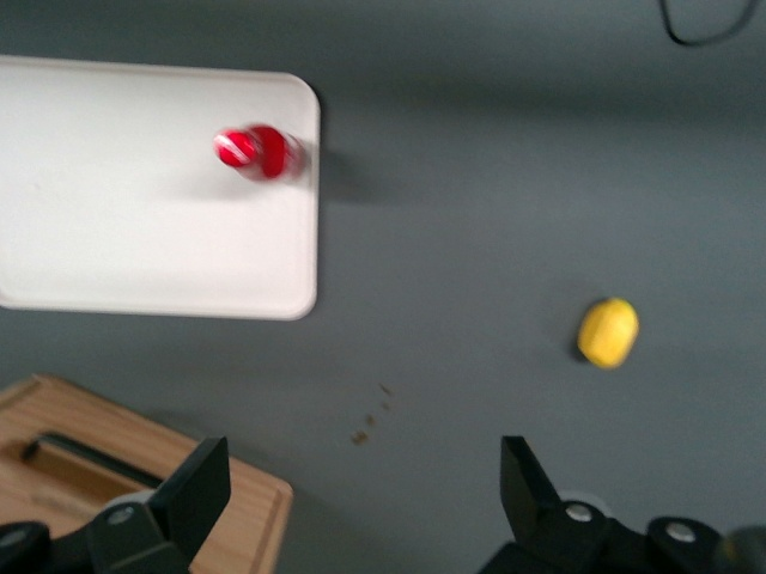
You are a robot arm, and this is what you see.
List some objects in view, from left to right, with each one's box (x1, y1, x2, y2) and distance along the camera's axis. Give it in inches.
1. white rectangular tray: [0, 56, 320, 319], 20.0 in
2. wooden cutting board: [0, 375, 292, 574], 16.7 in
3. red bottle: [214, 124, 303, 181], 14.0 in

